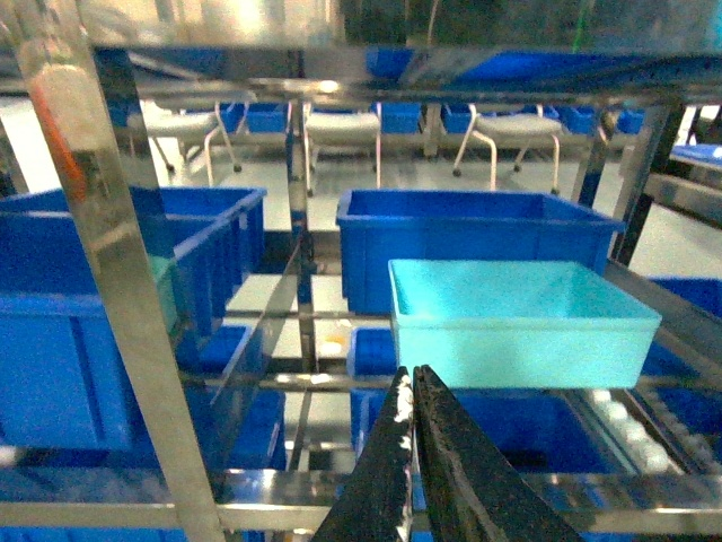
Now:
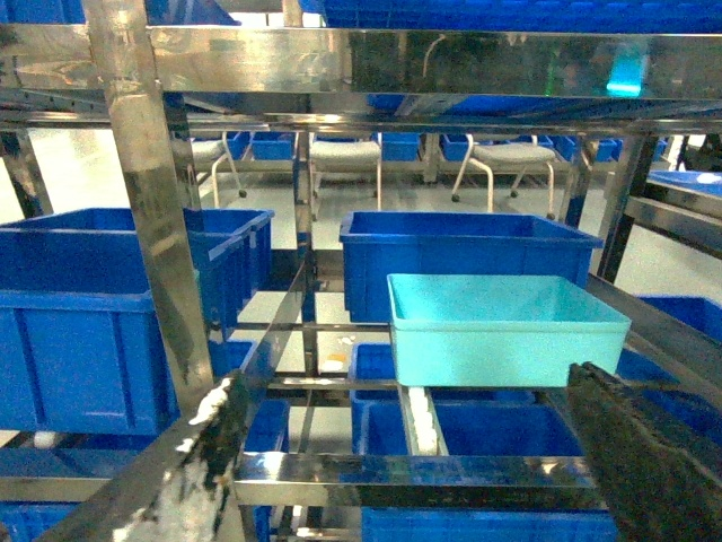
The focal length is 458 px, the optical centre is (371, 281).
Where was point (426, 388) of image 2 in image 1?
hidden
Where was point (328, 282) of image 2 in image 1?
[326, 265]
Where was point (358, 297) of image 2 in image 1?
[356, 285]
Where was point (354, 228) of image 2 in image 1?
[352, 209]
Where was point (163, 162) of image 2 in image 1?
[101, 139]
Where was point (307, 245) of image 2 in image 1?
[302, 225]
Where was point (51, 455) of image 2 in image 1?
[14, 474]
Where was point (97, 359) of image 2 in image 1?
[57, 369]
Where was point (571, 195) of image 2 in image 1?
[586, 172]
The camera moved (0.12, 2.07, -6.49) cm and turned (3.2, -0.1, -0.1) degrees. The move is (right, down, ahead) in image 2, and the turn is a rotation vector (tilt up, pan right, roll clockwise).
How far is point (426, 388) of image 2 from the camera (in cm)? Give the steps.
Same point in image 1: hidden, so can't triangulate
Depth by eye ≈ 64.6 cm
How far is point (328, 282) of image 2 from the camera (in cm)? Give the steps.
Same point in image 1: (326, 265)
Lens distortion: small
Without the rotation = (326, 265) rotated by (-3.2, 0.1, 0.1) degrees = (327, 291)
Shift in y = 291 - 282 = 9 px, too small to triangulate
Depth by eye ≈ 117.5 cm
